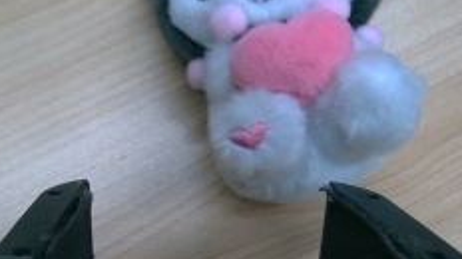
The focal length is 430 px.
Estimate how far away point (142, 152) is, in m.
0.153
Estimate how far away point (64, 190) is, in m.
0.096
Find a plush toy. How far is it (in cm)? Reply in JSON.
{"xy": [283, 88], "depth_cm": 10.7}
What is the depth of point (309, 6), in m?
0.118
